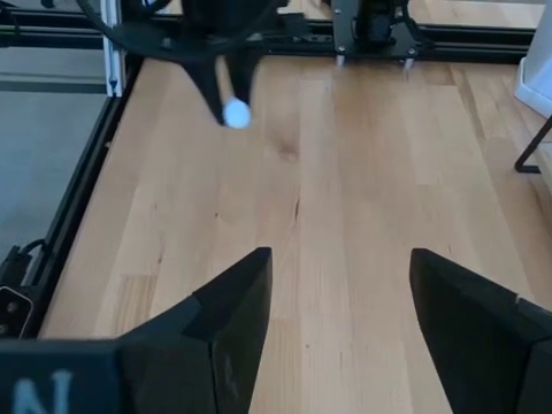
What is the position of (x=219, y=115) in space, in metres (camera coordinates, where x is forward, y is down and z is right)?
(0.380, -0.092, -0.056)

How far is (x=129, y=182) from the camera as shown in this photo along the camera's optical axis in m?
0.448

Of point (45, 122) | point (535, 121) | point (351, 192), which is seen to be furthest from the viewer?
point (45, 122)

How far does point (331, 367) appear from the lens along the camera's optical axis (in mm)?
325

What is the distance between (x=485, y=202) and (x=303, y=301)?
24.8 centimetres

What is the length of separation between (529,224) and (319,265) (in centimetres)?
24.8

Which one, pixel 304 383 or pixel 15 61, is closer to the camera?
pixel 304 383

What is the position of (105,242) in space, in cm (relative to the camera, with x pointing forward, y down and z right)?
(40.3, 3.7, -17.8)

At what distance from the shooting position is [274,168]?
1.490 feet

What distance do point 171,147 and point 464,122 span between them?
0.394m

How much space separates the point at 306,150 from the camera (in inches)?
18.52

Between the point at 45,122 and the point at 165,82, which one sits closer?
the point at 165,82

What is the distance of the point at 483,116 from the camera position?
0.501 meters

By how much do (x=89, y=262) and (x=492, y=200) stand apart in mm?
450

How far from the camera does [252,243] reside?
1.303ft

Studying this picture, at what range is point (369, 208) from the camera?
0.418 metres

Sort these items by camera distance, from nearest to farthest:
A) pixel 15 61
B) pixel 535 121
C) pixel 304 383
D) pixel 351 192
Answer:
pixel 304 383 < pixel 351 192 < pixel 535 121 < pixel 15 61

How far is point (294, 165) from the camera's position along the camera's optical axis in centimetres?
45.6

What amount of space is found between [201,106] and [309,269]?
11.08 inches

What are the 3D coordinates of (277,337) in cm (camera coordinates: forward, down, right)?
(34.1, 11.9, 0.2)

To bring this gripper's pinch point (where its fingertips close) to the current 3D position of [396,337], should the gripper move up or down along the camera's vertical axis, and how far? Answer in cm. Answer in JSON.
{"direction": "down", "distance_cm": 10.3}

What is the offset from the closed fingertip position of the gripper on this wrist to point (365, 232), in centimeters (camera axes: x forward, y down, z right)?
(29.2, 1.1, 7.8)

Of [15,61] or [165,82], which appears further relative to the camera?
[15,61]

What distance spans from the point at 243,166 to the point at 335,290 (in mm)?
188

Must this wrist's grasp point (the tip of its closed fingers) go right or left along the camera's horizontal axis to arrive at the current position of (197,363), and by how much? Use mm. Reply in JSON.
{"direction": "left", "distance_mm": 30}

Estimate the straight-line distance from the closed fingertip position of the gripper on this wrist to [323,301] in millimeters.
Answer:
262

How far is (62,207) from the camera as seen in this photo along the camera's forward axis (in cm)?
42.8
